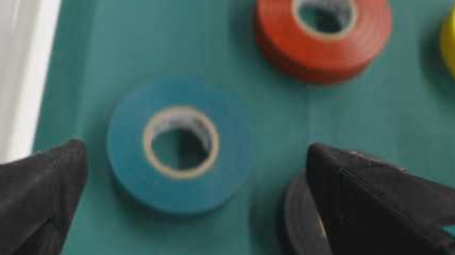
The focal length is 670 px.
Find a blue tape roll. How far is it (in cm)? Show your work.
Position in the image: (163, 104)
Endpoints: (107, 146), (251, 146)
Apparent size = 251 − 107 = 144 px
True size ≈ 7.1 cm
Distance = focal length × true size ÷ apparent size = 670 × 7.1 ÷ 144 = 33.0 cm
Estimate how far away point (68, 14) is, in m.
0.368
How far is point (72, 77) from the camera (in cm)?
35.3
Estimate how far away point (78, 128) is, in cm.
34.1
